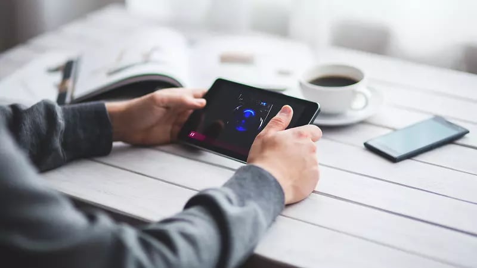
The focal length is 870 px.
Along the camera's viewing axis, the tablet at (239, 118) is 1.17m out.
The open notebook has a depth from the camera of 1.37m.
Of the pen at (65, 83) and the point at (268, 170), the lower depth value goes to the point at (268, 170).
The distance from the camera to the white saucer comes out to 1.26m.
